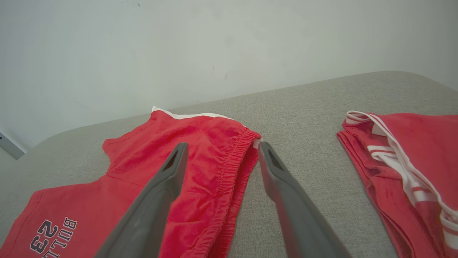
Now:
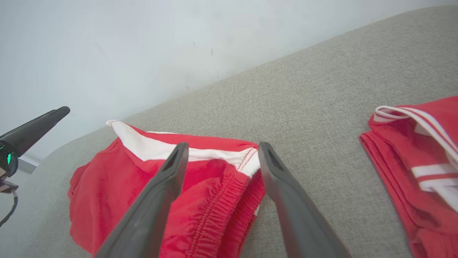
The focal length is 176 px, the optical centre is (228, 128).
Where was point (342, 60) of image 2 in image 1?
[328, 93]
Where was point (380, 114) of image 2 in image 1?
[350, 116]
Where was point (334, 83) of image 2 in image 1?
[321, 105]
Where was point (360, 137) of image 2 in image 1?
[337, 133]
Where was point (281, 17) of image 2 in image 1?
[284, 61]
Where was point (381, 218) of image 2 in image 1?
[349, 177]
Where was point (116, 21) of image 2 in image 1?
[156, 36]
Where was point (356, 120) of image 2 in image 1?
[335, 126]
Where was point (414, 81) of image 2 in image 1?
[374, 109]
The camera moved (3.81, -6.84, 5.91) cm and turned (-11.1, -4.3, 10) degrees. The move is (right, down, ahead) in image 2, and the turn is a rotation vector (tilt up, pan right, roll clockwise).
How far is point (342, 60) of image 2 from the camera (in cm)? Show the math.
Match in image 1: (328, 93)
Lens distortion: small
Without the rotation = (328, 93) rotated by (11.1, 4.3, -10) degrees = (343, 32)
Parallax in y = 32 − 60 = -28 px
Pixels from centre = 32 − 128 = -96 px
Depth = (focal length × move down − pixels from centre × move ahead) / parallax = (176 × (-6.84) − (-96) × 5.91) / (-28) = (-1203.84 − (-567.36)) / (-28) = -636.48 / (-28) = 22.7 cm
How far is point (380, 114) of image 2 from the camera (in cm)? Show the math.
Match in image 1: (350, 116)
Lens distortion: too large to triangulate
Estimated depth ≈ 13.0 cm
